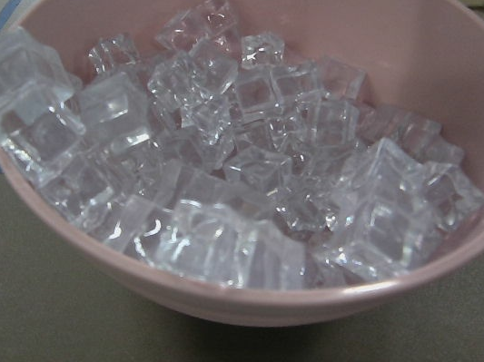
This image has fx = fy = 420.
Query: Seen from the camera, which is farther off, the pink bowl at column 434, row 60 or the ice at column 32, row 125?
Result: pink bowl
Query: How wide does the ice at column 32, row 125 measure, in centimetres? Roughly is fine. Number only.
Result: 3
